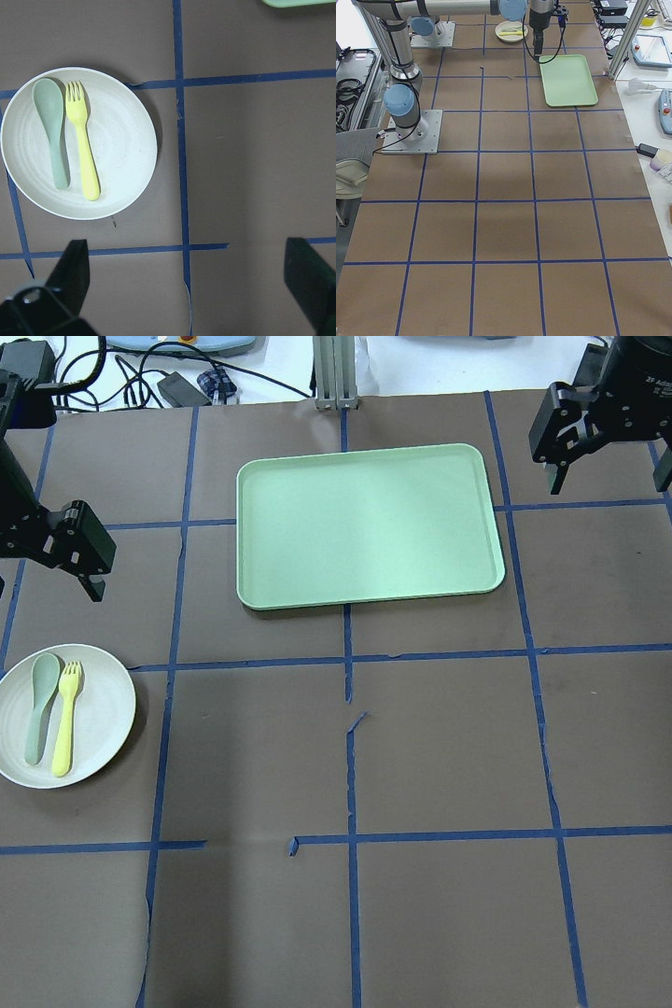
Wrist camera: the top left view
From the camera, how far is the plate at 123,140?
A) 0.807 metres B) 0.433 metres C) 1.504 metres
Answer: B)
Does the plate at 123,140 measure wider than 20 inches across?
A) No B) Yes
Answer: A)
